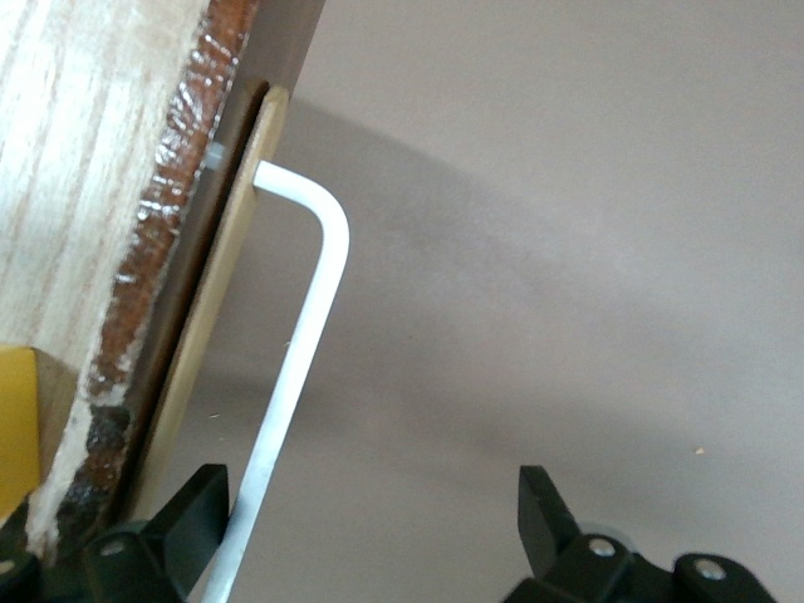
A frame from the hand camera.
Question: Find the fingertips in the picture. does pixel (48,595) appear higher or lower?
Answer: lower

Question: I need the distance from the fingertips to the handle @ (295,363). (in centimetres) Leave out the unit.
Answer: 5.8

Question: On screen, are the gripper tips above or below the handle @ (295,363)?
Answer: below

